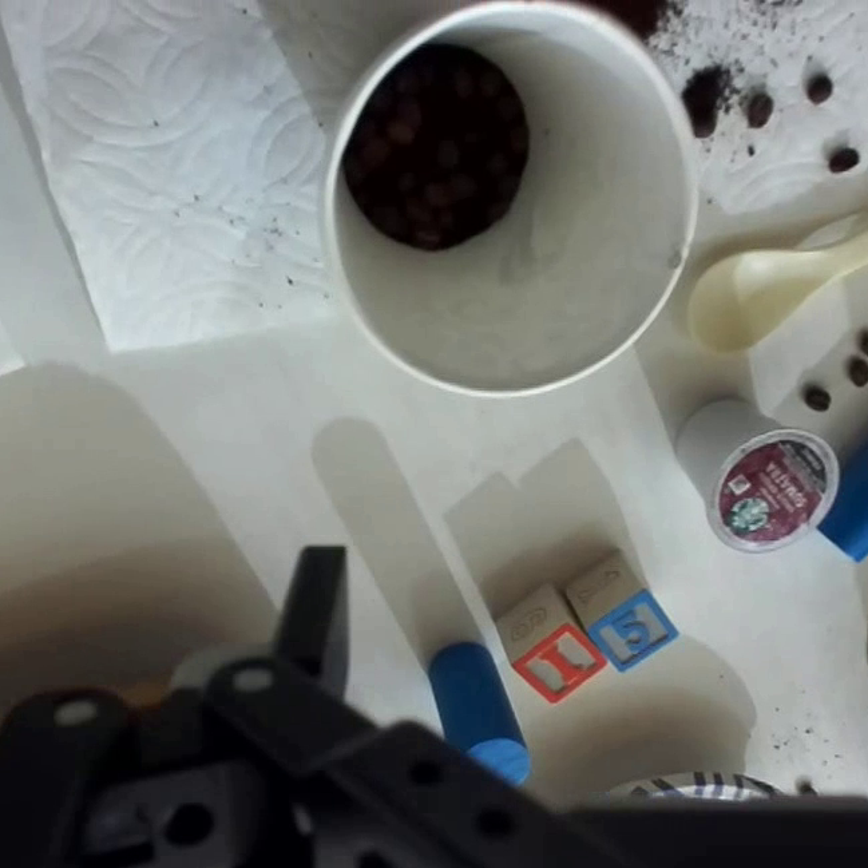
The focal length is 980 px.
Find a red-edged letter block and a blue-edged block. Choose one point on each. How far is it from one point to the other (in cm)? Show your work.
Red-edged letter block: at (558, 662), depth ≈ 39.0 cm
Blue-edged block: at (634, 630), depth ≈ 38.9 cm
Gap in the image plane ≈ 3.3 cm
Depth gap = 39.0 − 38.9 = 0.1 cm
Straight-line distance = √(gap in the image plane² + depth gap²) = √(3.3² + 0.1²) = 3.3 cm
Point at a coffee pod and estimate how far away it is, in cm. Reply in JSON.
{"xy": [772, 490], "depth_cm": 34.9}
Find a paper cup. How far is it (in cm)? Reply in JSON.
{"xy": [550, 289], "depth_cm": 27.5}
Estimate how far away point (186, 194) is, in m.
0.313
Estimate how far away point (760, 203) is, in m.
0.349
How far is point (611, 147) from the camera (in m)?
0.258
